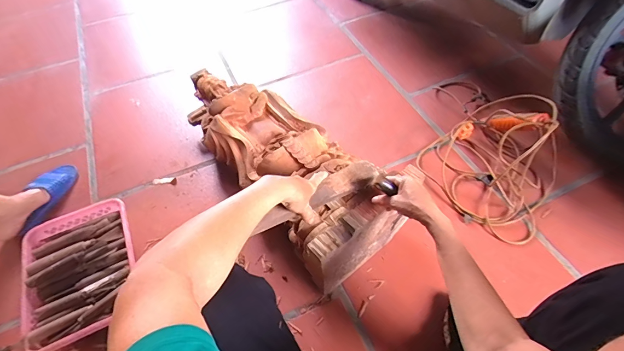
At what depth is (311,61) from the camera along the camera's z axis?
1328 mm

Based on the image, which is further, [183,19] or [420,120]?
[183,19]

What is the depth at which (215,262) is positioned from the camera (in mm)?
336

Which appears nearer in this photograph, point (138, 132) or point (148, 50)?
point (138, 132)

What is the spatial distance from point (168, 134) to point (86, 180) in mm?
271

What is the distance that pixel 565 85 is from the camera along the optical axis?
2.907 feet

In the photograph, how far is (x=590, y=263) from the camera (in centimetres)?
84.0

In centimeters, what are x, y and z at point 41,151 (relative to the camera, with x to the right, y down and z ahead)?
(-87.5, -7.9, 109.3)

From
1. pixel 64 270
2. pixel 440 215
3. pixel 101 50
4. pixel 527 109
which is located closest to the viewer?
pixel 440 215

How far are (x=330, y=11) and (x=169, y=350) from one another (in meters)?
1.497

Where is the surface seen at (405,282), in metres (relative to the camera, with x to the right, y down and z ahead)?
(0.224, 0.257, 0.805)

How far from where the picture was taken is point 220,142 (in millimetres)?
906

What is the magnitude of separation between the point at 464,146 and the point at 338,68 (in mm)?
499

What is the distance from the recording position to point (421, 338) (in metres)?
0.739

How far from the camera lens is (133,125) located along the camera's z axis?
112.2 centimetres

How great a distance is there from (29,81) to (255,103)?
1.023m

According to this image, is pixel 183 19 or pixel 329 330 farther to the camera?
pixel 183 19

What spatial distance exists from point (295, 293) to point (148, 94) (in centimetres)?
88.3

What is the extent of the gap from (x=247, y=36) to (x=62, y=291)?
120.5 centimetres

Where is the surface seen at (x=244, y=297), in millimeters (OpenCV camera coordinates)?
(-75, 137, 378)

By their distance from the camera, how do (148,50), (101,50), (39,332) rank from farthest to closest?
(148,50) > (101,50) > (39,332)

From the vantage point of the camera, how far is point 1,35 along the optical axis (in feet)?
4.802

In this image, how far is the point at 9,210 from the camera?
0.852m
